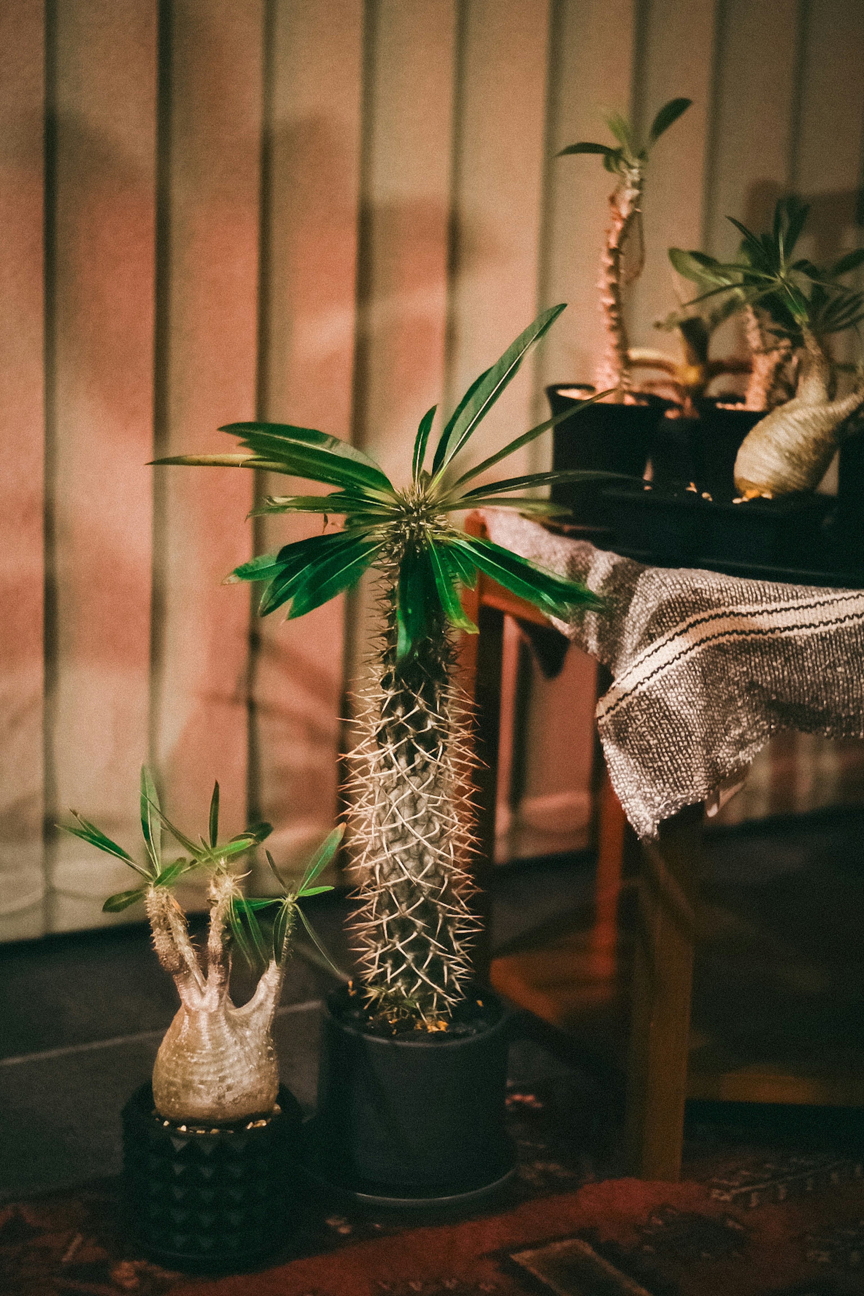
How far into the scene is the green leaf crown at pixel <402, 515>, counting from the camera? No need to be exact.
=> Approximately 150 cm.
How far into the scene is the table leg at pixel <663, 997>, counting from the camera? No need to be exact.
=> Approximately 160 cm.
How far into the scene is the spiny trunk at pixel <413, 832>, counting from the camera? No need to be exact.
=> Approximately 154 cm.
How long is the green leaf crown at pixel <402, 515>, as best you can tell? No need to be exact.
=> Approximately 32 cm.
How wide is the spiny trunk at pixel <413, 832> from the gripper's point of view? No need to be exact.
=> Approximately 9 cm.
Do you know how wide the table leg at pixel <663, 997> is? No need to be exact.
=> Approximately 5 cm.
